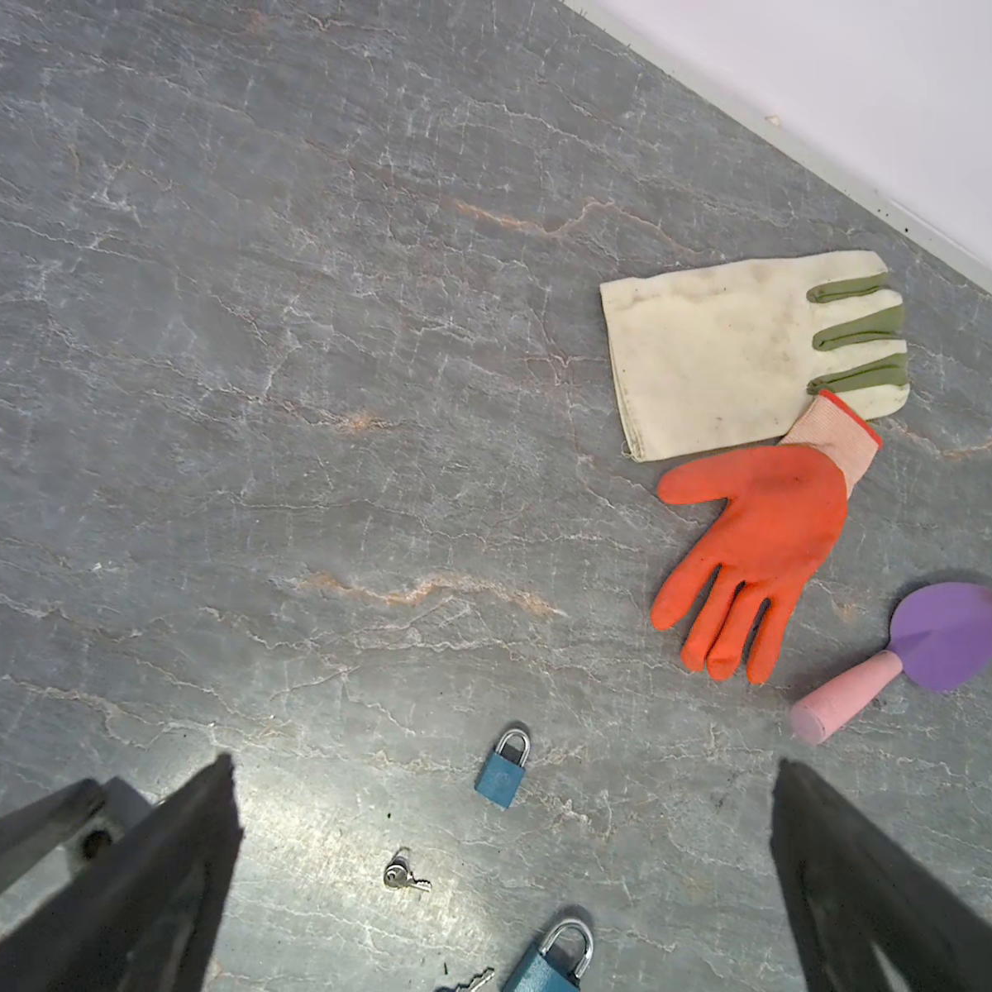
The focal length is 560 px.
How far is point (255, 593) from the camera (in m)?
0.348
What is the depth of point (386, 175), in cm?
40.2
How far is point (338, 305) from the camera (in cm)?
38.3
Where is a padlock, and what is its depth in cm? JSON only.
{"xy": [503, 773], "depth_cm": 35.0}
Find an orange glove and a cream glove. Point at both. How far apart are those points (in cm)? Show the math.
Orange glove: pixel (784, 487), depth ~ 40.2 cm
Cream glove: pixel (735, 339), depth ~ 42.1 cm
Difference in the image plane ~ 10.8 cm
Depth difference = 42.1 - 40.2 = 1.9 cm
Distance = sqrt(difference in the image plane**2 + depth difference**2) = sqrt(10.8**2 + 1.9**2) = 11.0 cm
